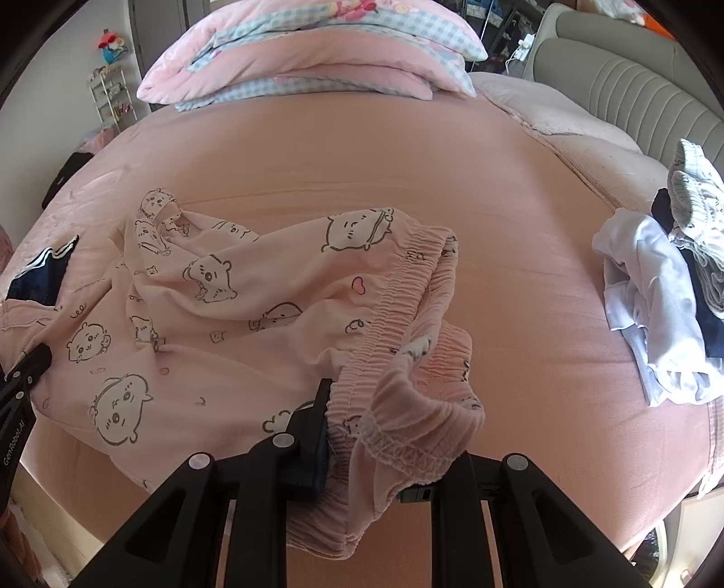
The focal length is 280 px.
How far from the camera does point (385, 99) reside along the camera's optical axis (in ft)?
1.63

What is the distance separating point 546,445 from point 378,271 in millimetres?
142

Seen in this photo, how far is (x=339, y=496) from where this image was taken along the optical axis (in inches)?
3.08

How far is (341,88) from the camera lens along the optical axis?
1.777 feet

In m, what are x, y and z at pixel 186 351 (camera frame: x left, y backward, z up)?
(0.100, -0.135, -0.021)

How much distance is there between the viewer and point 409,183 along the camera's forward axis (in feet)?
0.90

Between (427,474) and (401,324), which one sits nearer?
(427,474)

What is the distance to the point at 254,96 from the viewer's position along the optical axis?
579mm

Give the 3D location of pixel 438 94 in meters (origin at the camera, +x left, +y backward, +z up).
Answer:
(-0.205, -0.554, 0.590)

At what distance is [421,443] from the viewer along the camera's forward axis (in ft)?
0.21

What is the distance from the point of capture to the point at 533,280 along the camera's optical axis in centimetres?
19.8

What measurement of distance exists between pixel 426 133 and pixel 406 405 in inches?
17.45

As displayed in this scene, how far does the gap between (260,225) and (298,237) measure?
0.12 meters

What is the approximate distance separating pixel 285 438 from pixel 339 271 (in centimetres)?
8.7

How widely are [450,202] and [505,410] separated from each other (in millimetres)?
203

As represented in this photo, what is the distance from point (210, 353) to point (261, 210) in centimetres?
17.1

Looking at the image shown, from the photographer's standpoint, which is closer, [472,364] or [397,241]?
[397,241]

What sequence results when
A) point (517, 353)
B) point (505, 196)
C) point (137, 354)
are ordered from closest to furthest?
point (137, 354), point (517, 353), point (505, 196)

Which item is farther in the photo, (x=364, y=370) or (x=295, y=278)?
(x=295, y=278)

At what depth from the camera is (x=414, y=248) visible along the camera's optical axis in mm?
134

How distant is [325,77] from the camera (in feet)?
1.65

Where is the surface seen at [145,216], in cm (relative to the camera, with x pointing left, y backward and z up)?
(20.0, -18.8, 9.1)

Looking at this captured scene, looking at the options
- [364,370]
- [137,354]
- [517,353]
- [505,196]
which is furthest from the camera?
[505,196]
